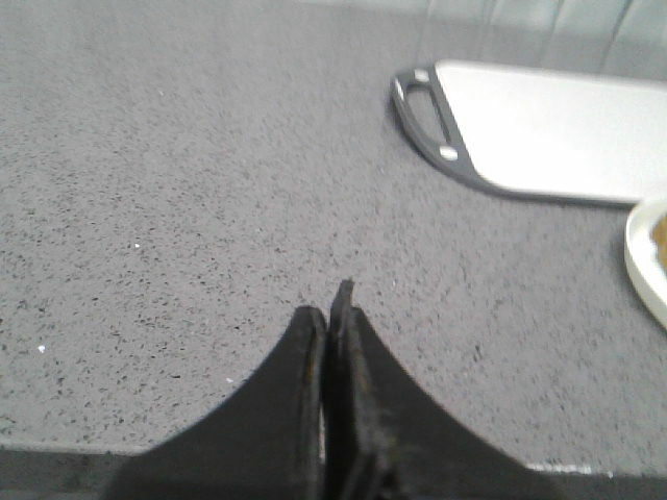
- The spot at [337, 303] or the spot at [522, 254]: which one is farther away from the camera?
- the spot at [522, 254]
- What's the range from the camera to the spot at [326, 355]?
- about 0.116 meters
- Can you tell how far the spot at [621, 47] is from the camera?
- about 0.714 meters
